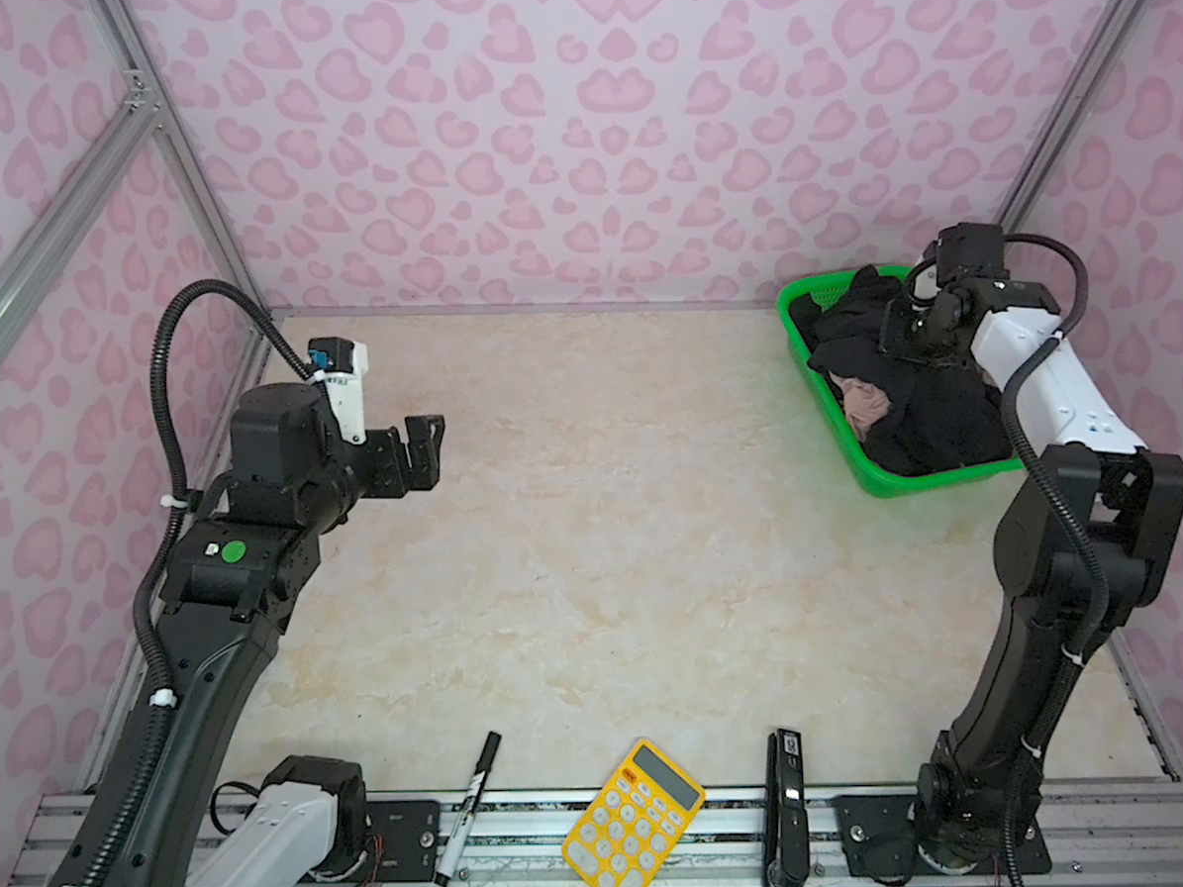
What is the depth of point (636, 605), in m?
0.913
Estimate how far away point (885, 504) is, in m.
0.990
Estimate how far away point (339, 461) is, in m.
0.616
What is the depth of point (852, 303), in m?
1.093
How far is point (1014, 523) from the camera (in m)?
0.573
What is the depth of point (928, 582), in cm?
93.2
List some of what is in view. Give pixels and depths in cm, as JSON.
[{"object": "green plastic laundry basket", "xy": [824, 290], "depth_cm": 114.3}]
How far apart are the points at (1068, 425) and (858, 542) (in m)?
0.447
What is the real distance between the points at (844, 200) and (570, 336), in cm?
46.8
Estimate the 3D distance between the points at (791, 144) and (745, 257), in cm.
20.6
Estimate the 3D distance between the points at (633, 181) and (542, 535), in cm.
52.1
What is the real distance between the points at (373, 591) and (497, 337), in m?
0.450
